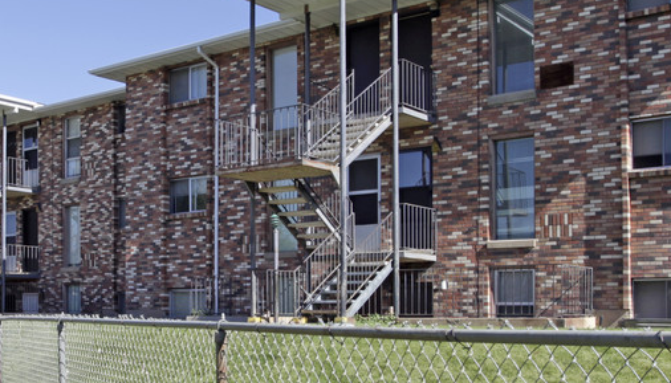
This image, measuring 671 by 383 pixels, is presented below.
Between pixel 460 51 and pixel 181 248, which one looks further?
pixel 181 248

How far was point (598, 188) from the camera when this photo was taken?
1661cm

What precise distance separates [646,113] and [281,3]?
7029mm

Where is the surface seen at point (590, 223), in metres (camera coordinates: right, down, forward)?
(4.12, 0.50, 16.65)

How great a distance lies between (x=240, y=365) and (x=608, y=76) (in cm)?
877

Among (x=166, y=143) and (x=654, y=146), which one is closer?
(x=654, y=146)

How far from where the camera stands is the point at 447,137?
18.4 m

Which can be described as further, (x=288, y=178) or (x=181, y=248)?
(x=181, y=248)

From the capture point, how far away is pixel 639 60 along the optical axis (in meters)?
16.4

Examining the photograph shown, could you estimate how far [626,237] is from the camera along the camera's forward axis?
16.2 meters

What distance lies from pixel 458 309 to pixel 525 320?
142 cm

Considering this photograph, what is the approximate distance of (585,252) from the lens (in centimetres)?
1666

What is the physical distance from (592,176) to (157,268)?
11310 mm

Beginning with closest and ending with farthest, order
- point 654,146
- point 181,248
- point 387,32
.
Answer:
point 654,146, point 387,32, point 181,248

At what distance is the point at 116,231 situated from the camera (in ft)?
83.4

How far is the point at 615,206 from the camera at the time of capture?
16378 millimetres

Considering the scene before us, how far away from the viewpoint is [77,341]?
24.3 ft

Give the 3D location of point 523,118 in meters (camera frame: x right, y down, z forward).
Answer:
(3.22, -1.29, 17.49)

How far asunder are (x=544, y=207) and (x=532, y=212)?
0.27 metres

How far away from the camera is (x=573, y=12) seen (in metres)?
17.0

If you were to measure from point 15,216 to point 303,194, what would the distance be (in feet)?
48.9

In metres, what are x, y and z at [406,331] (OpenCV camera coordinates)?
(0.24, 0.49, 3.51)

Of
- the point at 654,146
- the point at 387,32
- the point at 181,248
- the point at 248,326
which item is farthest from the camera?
the point at 181,248
